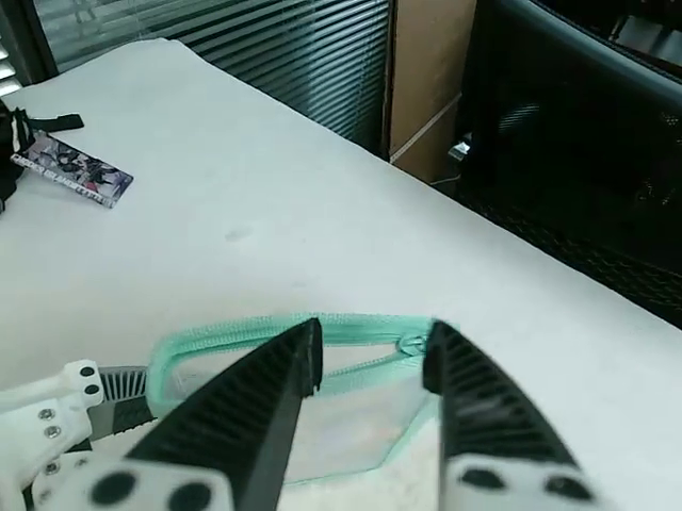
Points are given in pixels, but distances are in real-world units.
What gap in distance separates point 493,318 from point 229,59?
0.71 meters

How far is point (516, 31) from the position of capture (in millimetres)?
495

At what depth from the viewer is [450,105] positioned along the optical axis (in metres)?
1.52

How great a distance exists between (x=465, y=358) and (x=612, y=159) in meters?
0.52

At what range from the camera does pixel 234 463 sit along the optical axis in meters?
0.09

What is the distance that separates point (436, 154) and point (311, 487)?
138.2cm

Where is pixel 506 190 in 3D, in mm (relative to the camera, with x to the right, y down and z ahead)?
(228, -97, 708)

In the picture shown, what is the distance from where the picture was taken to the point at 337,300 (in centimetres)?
45.6

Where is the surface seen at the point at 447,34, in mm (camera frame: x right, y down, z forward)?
(255, -594, 1292)

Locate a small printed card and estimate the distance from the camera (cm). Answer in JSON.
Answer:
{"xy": [74, 167], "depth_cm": 49.7}

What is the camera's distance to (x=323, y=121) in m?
1.21

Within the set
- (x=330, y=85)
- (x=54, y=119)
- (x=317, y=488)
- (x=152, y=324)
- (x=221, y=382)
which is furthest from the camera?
(x=330, y=85)

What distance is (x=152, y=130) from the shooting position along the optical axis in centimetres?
58.8

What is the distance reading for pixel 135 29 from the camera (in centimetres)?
73.3

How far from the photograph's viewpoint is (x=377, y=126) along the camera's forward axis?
4.610ft

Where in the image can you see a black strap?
(42, 121)

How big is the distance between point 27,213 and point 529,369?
1.660 ft

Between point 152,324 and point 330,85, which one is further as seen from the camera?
point 330,85

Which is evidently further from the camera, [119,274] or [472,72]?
[472,72]
